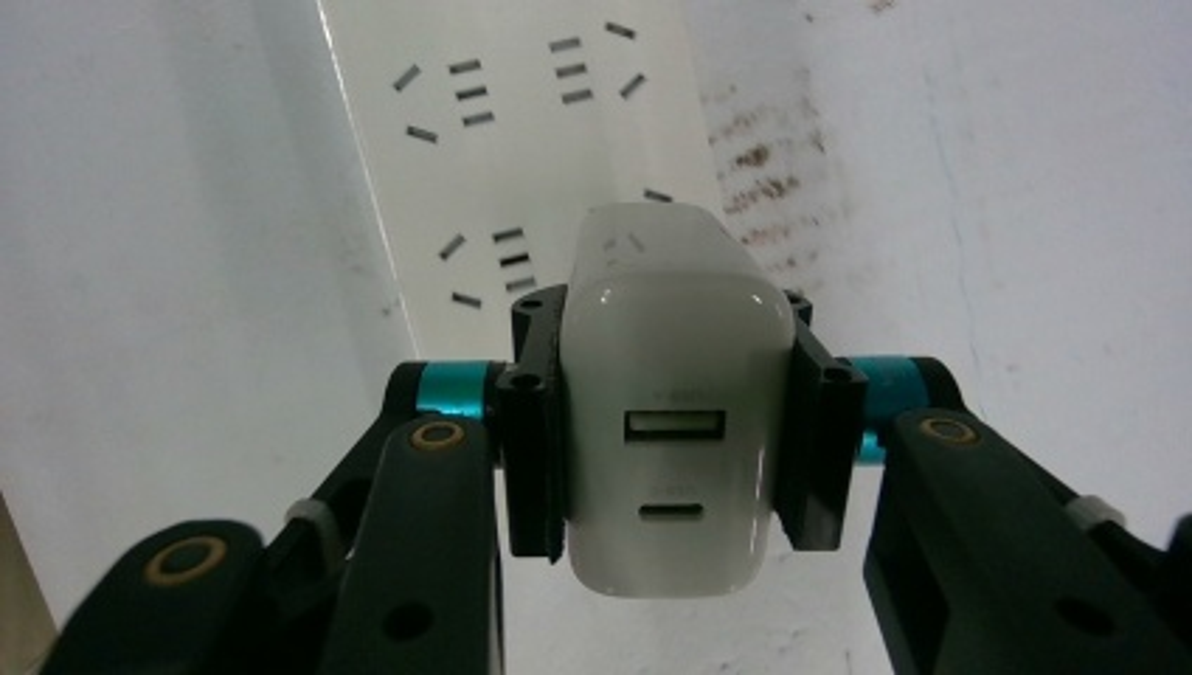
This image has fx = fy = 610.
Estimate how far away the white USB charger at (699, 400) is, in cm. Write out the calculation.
Real size ≈ 3.1 cm
Edges: (569, 400), (780, 400)
Apparent size = 780 − 569 = 211 px
Distance = focal length × real size / apparent size = 610 × 3.1 / 211 = 9.0 cm
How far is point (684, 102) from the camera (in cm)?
15.4
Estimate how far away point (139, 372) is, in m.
0.18
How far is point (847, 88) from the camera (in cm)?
18.5
